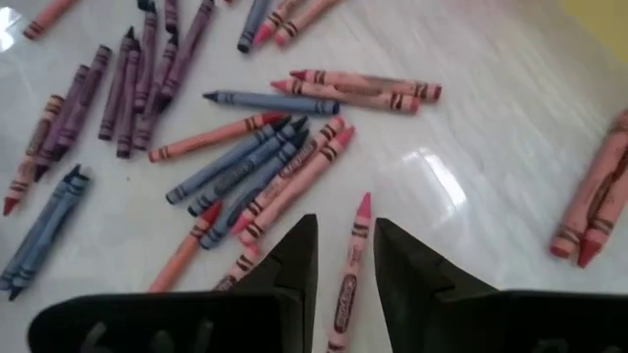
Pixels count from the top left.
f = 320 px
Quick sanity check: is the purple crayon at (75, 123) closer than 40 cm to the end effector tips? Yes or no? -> Yes.
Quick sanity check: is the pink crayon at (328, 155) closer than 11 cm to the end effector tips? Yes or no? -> Yes.
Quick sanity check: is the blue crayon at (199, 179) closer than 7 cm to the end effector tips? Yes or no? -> No.
